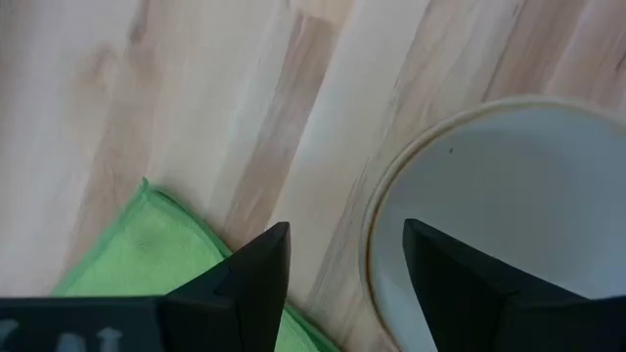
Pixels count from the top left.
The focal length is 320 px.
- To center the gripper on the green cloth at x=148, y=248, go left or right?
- left
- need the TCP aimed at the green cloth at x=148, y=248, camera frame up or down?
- down
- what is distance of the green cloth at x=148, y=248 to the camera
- 210mm
